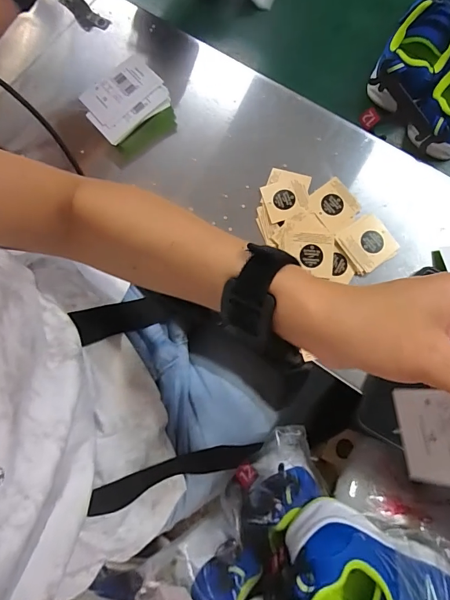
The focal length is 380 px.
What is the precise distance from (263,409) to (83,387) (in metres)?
0.21

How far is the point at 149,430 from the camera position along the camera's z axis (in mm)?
405

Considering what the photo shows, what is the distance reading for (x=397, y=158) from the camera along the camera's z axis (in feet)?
1.66

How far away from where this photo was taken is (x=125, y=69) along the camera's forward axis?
404 millimetres

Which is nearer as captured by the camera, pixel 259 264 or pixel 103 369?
pixel 259 264

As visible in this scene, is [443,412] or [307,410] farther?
[307,410]

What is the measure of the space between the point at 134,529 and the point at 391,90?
0.51 metres

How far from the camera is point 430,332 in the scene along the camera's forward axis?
186mm

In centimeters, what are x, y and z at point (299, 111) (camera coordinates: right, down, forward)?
(8.4, -21.5, 39.7)

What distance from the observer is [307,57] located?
0.47m

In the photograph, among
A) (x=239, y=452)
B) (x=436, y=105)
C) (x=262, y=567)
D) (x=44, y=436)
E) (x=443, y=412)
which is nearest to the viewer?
(x=443, y=412)

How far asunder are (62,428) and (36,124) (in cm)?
35.9

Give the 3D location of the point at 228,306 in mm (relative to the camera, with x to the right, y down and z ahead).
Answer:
(4, 1, 240)

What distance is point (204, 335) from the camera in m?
0.52

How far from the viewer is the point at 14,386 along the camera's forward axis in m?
0.25

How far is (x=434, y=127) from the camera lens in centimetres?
34.4

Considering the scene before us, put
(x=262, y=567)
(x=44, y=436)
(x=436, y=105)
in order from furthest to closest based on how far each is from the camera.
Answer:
(x=262, y=567) > (x=436, y=105) > (x=44, y=436)

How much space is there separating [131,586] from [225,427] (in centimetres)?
75.5

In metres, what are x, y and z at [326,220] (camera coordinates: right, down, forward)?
(0.106, -0.084, 0.376)

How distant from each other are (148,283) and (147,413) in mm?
151

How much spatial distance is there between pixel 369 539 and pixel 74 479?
0.838 feet

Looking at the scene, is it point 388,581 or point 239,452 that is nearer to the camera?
point 388,581

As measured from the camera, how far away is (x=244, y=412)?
0.46 meters
